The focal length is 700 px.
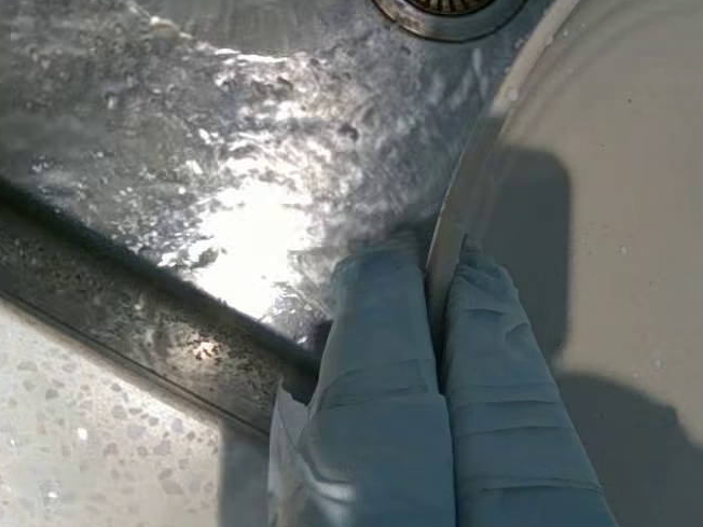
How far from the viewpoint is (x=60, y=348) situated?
0.199 meters

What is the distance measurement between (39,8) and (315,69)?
0.170 m

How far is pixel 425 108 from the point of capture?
0.451 m

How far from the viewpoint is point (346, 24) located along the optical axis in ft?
1.474

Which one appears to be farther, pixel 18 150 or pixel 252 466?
pixel 18 150

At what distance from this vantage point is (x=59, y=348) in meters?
0.199

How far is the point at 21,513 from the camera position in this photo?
0.194 metres

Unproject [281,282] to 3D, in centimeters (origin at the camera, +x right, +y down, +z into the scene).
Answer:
(-4.3, 1.2, 43.1)

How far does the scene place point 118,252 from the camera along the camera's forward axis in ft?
1.383

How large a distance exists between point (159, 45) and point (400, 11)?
15.3 cm

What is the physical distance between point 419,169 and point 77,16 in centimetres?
23.0

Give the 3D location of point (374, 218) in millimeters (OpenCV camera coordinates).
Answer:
(14, -28, 441)

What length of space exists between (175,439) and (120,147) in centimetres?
27.4

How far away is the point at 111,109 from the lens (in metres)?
0.430

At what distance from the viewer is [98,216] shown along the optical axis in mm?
423

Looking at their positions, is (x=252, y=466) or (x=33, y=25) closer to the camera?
(x=252, y=466)

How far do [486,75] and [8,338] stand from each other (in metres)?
0.349

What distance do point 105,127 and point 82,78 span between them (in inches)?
1.30

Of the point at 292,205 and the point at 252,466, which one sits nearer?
the point at 252,466

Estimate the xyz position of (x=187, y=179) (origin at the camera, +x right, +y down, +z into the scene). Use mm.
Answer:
(-101, -51, 432)

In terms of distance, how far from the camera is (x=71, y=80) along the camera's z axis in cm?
42.8
